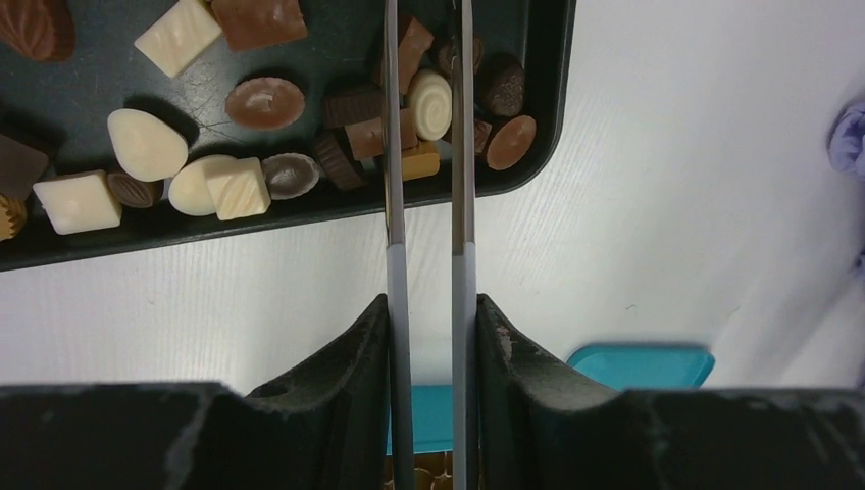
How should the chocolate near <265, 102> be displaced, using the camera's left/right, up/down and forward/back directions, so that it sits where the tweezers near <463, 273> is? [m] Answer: Right 0.090 m, down 0.076 m, back 0.086 m.
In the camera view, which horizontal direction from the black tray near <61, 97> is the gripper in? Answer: Right.
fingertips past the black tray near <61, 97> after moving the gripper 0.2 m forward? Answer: Yes.
